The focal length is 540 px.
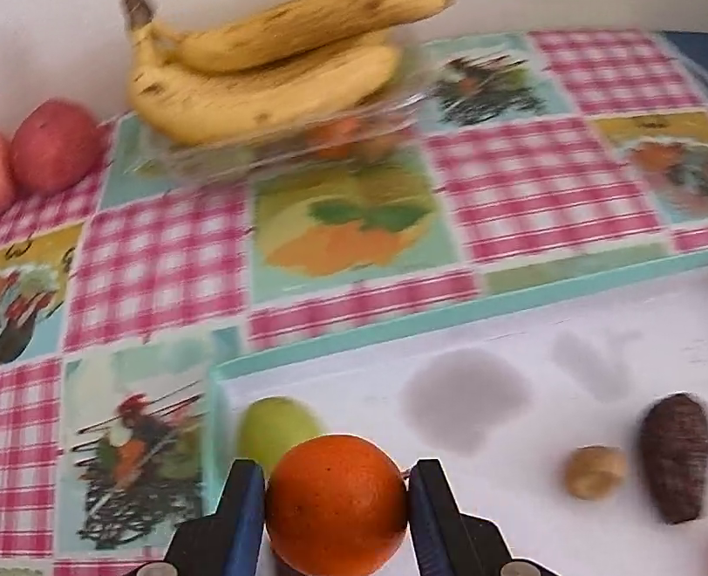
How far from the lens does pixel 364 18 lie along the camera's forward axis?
303 millimetres

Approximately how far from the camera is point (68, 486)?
245 mm

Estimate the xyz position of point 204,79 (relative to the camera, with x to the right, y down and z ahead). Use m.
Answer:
(-0.094, -0.135, 0.316)

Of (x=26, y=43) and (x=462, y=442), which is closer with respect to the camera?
(x=462, y=442)

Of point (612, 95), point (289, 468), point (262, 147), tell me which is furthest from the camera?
point (612, 95)

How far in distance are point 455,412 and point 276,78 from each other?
0.729ft

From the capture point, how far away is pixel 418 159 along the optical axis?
33.9cm

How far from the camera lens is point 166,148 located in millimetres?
301

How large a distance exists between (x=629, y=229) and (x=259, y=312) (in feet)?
0.70

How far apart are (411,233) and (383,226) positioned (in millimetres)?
17

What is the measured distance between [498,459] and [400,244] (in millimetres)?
128

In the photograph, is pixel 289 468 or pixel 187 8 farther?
pixel 187 8

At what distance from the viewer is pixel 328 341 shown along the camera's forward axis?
9.46 inches

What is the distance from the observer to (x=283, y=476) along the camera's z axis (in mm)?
116

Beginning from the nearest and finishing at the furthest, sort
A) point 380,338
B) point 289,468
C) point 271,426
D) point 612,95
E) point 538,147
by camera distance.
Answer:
point 289,468, point 271,426, point 380,338, point 538,147, point 612,95

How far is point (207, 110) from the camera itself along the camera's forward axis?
0.29 metres

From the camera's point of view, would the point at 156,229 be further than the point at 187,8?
No

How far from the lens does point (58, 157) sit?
0.36 m

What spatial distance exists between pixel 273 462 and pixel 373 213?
0.16 meters

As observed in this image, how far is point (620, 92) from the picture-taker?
36.1 cm

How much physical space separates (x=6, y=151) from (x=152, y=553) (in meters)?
0.35

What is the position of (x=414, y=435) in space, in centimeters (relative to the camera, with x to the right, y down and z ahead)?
(2.8, 6.6, 23.3)

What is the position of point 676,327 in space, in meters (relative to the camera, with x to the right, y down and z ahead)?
(0.167, 0.017, 0.241)
